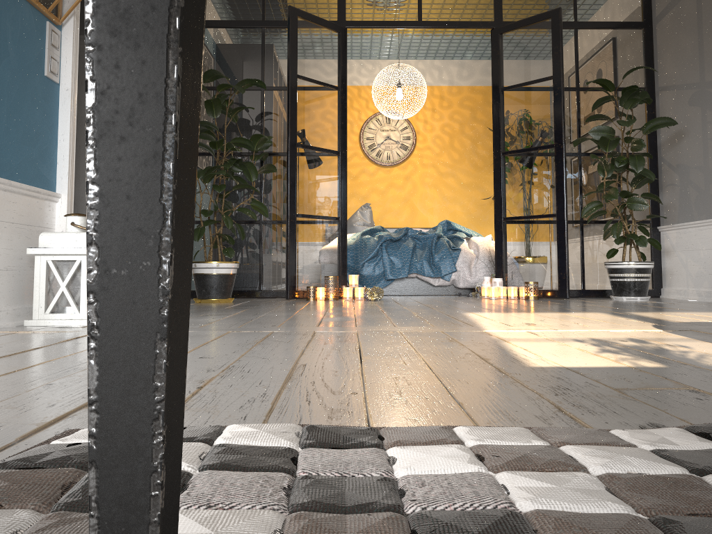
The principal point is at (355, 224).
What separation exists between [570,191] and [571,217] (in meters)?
0.22

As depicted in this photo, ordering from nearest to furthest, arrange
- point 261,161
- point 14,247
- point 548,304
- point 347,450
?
point 347,450
point 14,247
point 548,304
point 261,161

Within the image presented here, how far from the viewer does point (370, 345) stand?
185 centimetres

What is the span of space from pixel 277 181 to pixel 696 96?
3.35 meters

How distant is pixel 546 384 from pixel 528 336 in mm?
912

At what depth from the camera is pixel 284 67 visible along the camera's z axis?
528cm

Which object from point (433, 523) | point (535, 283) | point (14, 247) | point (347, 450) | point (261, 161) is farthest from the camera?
point (261, 161)

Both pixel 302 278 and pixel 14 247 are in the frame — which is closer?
pixel 14 247

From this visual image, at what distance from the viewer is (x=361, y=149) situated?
793 centimetres

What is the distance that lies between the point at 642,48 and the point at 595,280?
2.06 metres

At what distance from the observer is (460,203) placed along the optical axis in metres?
7.89

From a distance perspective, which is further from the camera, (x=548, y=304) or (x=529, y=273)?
(x=529, y=273)

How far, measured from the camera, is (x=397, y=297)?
5.18 metres

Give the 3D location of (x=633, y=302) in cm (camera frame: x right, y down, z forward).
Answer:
(195, 55, 432)

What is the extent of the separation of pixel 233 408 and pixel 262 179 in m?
4.29

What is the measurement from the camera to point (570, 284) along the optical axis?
17.0ft

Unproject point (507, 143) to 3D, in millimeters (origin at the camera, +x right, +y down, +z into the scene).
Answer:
(1274, -685, 5181)

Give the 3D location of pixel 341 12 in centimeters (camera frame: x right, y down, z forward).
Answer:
(-13, -183, 531)

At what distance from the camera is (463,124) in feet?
26.1

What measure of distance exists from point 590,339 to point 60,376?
1.57 meters

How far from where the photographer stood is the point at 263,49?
529 cm

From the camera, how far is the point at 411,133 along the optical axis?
7.91 metres
